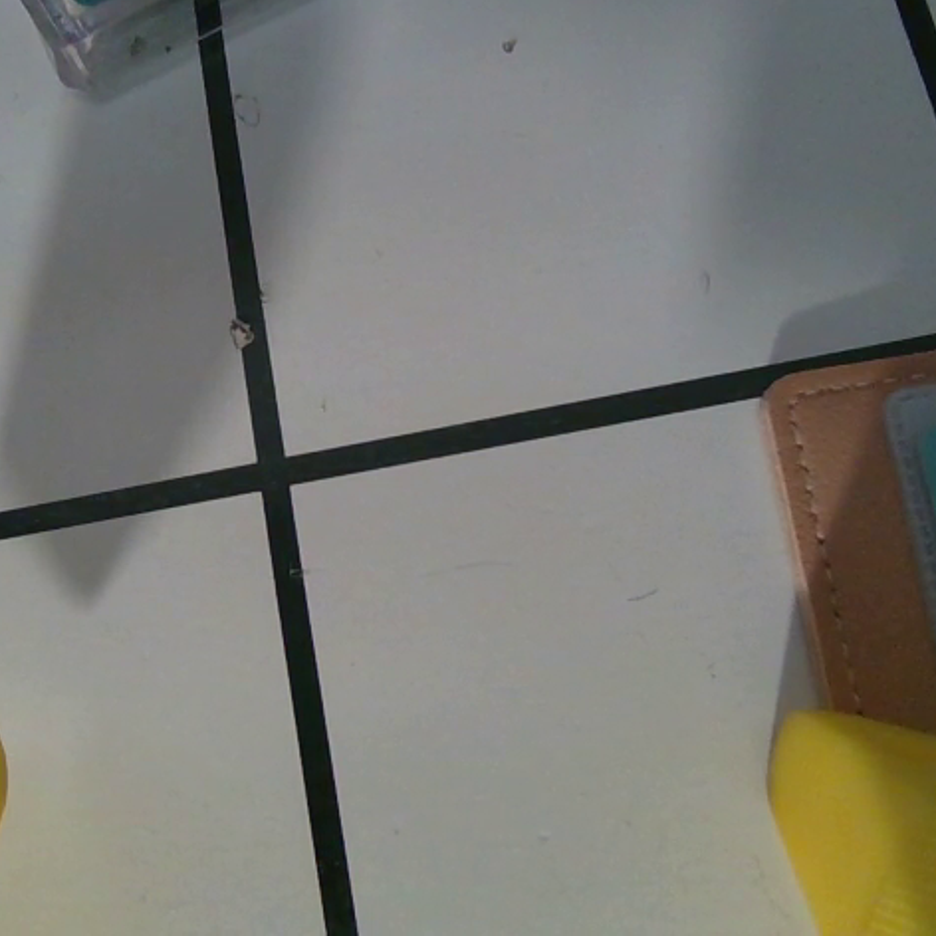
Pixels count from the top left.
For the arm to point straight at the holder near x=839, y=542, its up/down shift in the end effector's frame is 21 millimetres up.
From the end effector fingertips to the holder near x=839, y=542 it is 61 millimetres.
